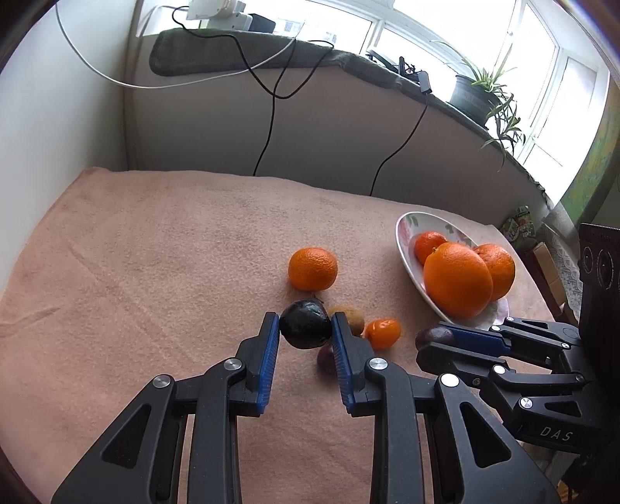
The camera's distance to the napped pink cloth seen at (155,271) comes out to 15.9 centimetres.
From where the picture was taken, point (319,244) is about 23.1 centimetres away.
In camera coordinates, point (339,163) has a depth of 43.1 centimetres.
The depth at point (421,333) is 12.7 centimetres.
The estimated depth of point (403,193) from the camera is 51.4 centimetres.
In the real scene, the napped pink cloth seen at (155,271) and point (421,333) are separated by 19.3 centimetres, point to point.
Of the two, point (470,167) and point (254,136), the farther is point (470,167).
